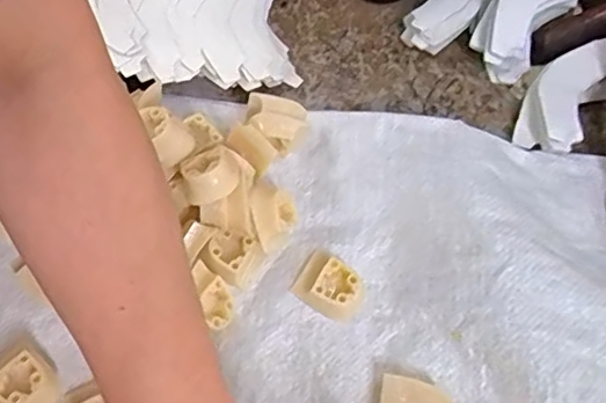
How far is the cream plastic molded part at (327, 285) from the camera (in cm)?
45.2
